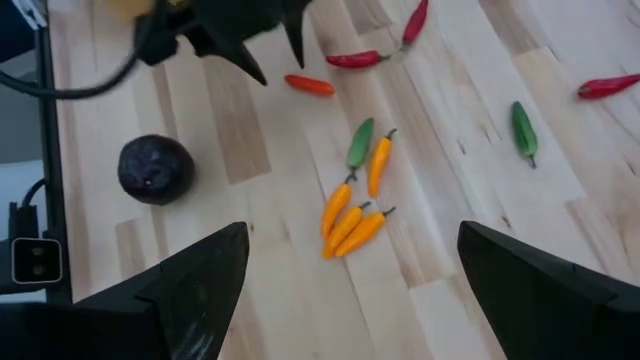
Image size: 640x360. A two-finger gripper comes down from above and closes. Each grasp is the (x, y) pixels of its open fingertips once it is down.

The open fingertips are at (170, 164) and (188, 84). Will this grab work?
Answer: No

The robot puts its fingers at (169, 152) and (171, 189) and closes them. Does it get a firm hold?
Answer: No

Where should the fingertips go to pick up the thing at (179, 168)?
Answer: [[142, 214], [185, 134]]

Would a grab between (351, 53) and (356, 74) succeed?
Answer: Yes

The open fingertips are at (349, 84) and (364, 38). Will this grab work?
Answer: Yes

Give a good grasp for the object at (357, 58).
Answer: [[351, 49], [357, 77]]

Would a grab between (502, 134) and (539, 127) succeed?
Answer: Yes

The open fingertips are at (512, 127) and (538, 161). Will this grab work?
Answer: No

